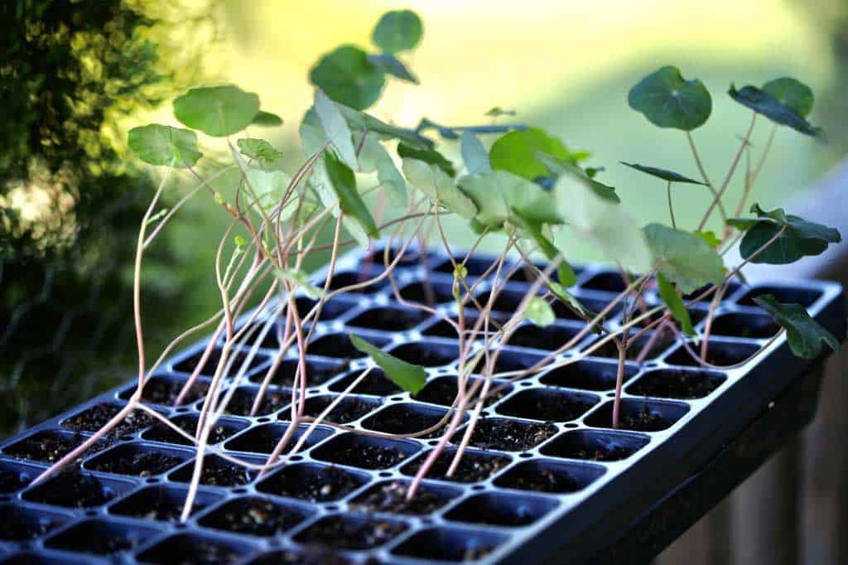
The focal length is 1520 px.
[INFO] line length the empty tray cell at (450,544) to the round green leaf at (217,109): 9.0 inches
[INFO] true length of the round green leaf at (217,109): 1.5 inches
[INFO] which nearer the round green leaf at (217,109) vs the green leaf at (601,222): the green leaf
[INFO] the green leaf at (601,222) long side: 1.8 inches
